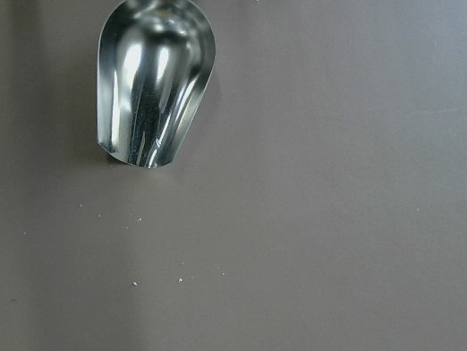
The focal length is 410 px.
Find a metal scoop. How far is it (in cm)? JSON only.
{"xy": [157, 55], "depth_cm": 35.4}
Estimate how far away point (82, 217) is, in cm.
36.7
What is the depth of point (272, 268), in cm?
36.6
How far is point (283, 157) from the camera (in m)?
0.375
